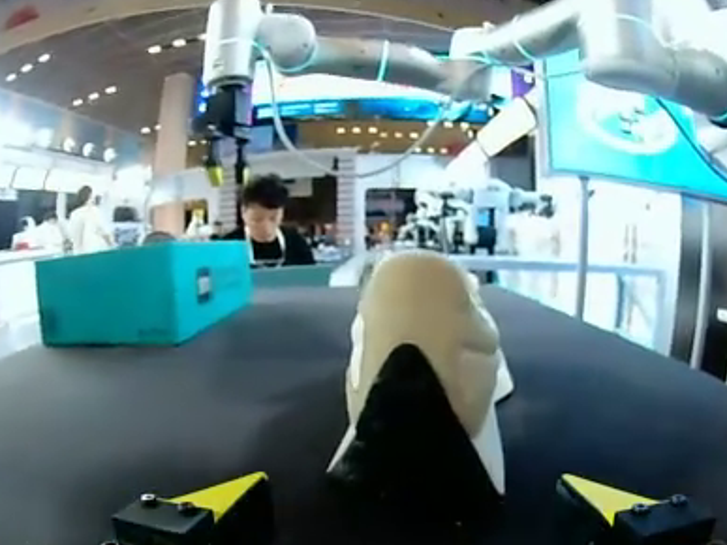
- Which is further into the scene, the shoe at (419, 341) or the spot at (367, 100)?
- the spot at (367, 100)
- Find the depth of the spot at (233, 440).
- approximately 24.5 cm
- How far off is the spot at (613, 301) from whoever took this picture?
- approximately 279.0 cm
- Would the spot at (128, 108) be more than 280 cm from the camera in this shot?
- yes
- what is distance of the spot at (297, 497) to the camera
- approximately 18.3 cm
